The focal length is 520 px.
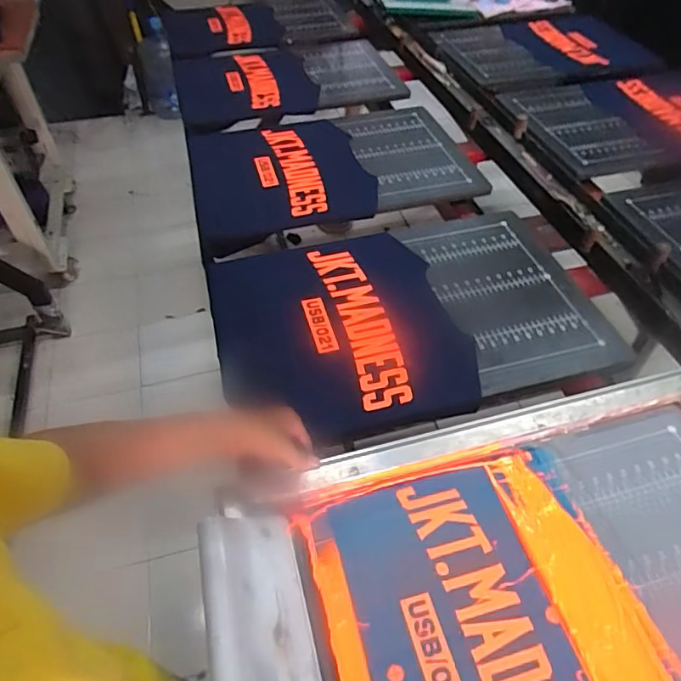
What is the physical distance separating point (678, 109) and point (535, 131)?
0.457 meters

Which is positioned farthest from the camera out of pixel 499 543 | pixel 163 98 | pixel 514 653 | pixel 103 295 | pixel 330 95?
pixel 163 98

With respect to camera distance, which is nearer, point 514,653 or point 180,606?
point 514,653

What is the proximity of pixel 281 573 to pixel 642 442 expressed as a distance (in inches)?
18.90

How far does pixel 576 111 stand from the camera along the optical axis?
128.3 centimetres

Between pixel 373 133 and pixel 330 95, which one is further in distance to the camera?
pixel 330 95

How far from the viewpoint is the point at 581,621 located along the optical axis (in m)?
0.538

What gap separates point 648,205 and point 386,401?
0.711 meters

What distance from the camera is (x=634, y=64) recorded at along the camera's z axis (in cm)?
139.1

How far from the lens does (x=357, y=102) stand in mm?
1315

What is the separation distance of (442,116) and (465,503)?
0.963m

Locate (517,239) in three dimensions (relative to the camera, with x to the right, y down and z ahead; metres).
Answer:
(0.320, -0.182, 0.942)

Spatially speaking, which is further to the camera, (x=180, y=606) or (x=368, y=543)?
(x=180, y=606)

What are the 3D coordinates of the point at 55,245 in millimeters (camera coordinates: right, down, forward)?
(-1015, -337, 1857)

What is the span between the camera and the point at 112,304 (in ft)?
6.125

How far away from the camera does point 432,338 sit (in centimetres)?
80.8

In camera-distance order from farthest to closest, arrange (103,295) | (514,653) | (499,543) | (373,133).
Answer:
1. (103,295)
2. (373,133)
3. (499,543)
4. (514,653)

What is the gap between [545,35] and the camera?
1510 mm

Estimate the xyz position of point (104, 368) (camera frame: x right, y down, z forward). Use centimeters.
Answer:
(-77.8, 9.1, 171.4)

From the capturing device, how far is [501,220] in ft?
3.264

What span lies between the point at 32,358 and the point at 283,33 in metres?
1.250

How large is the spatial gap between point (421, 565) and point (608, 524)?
0.744 ft

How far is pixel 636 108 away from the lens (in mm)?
1342
